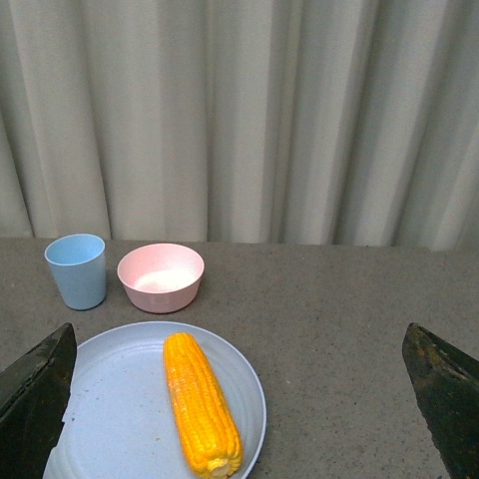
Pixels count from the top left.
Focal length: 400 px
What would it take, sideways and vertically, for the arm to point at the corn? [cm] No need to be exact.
1 left, 23 down
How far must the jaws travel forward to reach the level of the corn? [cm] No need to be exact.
16
